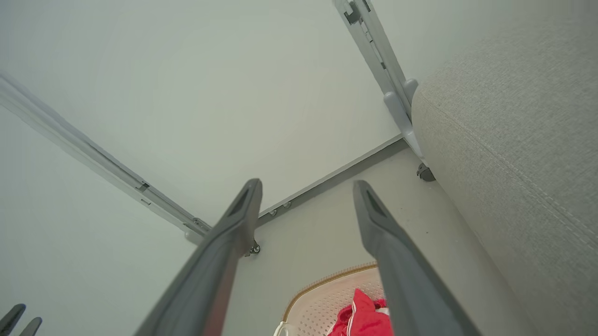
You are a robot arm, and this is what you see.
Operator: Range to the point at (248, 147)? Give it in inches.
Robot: It's roughly 33.3in from the lens.
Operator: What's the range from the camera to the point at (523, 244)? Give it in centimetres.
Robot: The camera is 22.4cm from the point at (523, 244).
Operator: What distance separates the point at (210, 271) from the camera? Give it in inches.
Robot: 2.6in, roughly.
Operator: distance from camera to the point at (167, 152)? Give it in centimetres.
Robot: 86.7cm, roughly.
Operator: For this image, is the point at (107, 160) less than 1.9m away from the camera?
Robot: Yes.
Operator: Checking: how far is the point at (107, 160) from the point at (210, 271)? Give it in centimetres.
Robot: I get 107.4cm.
